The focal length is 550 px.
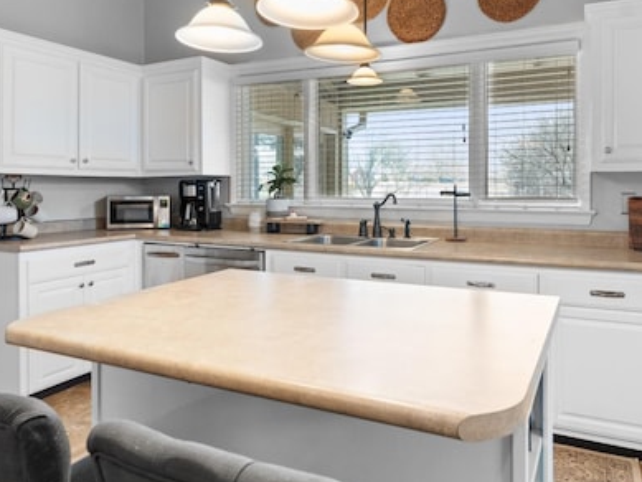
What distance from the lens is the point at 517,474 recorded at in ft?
3.20

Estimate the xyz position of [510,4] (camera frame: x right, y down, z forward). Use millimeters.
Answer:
(1153, -1436, 3227)

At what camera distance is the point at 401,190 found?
146 inches

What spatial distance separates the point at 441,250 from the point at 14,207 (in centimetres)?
269

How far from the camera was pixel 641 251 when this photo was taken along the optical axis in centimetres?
272

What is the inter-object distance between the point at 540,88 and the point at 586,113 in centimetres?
35

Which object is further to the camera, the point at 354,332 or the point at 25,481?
the point at 354,332

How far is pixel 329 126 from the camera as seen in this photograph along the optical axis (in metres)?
4.00

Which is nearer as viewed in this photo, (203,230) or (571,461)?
(571,461)

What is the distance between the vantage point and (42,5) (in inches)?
154

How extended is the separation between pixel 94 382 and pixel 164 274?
2.42 meters

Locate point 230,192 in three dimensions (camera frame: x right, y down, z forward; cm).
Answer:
(-71, -39, 441)

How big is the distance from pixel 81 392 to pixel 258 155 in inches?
80.0

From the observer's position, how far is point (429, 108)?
3598mm

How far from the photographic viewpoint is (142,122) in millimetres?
4289

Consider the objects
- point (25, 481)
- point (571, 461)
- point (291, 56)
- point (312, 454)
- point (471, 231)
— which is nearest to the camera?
point (25, 481)

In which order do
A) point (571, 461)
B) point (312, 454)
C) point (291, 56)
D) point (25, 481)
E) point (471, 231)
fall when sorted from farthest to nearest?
point (291, 56) → point (471, 231) → point (571, 461) → point (312, 454) → point (25, 481)

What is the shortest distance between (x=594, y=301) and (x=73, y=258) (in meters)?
2.93

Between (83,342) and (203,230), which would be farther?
(203,230)

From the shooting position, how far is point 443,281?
9.16ft

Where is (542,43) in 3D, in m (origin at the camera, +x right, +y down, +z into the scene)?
(1.31, -1.17, 3.15)

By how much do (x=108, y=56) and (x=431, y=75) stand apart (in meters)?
2.52

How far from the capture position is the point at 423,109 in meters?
3.62
